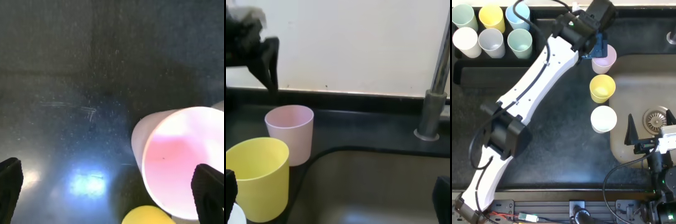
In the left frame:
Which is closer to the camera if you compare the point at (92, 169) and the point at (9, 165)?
the point at (9, 165)
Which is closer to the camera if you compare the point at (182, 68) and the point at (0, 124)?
the point at (0, 124)
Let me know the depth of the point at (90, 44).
196 mm
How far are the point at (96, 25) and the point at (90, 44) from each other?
19 mm
